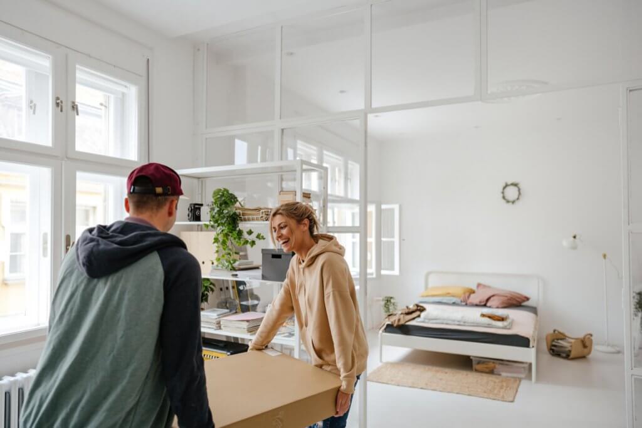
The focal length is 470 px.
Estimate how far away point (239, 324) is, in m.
3.217
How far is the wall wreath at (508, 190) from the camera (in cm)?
659.0
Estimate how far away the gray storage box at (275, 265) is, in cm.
300.6
